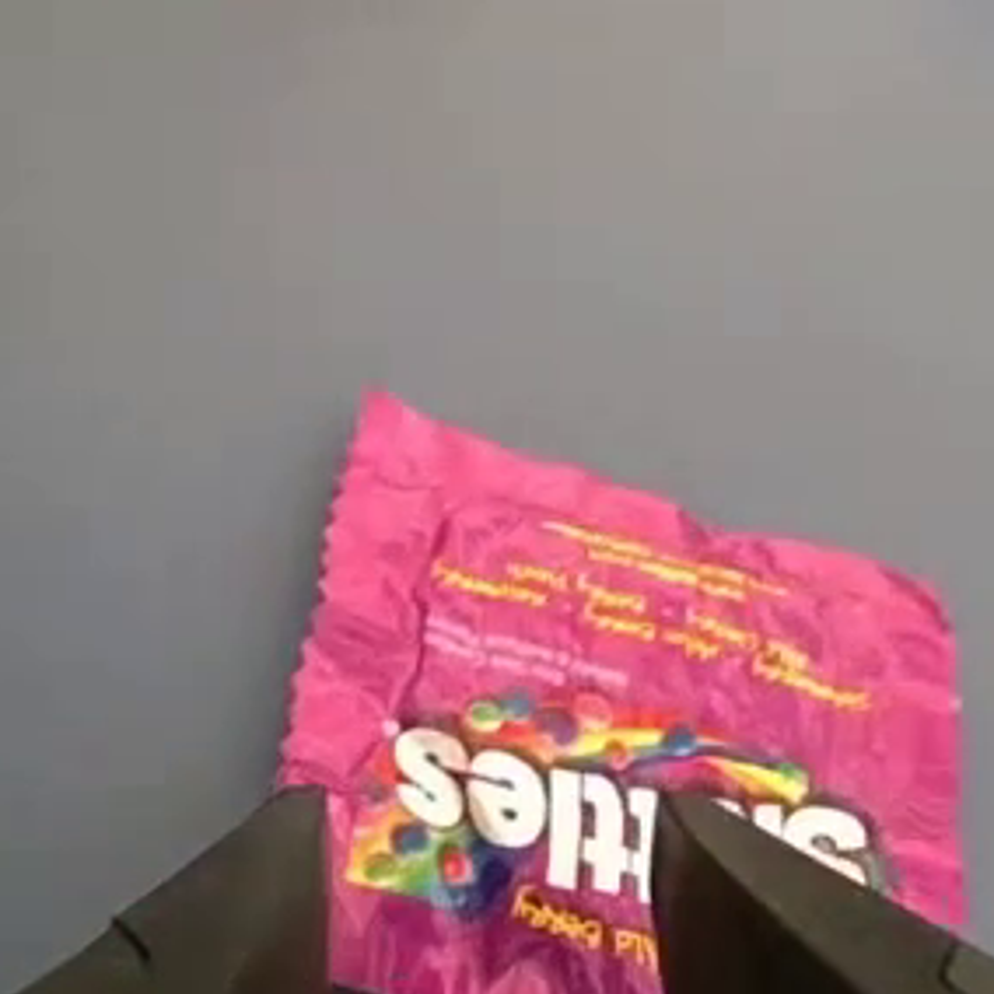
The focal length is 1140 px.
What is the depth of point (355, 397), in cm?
14.7
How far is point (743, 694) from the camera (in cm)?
13.9
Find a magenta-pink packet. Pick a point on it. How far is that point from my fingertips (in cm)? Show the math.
Where the fingertips would meet: pixel (508, 829), depth ≈ 10.9 cm
Magenta-pink packet: pixel (579, 652), depth ≈ 13.6 cm
Ahead = object depth - fingertip depth = 13.6 - 10.9 = 2.7 cm
Right of the fingertips ≈ 1.1 cm
Down from the fingertips ≈ -1.6 cm
Distance = sqrt(ahead^2 + right^2 + down^2) = sqrt(2.7^2 + 1.1^2 + (-1.6)^2) = 3.3 cm
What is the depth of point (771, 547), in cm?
15.0
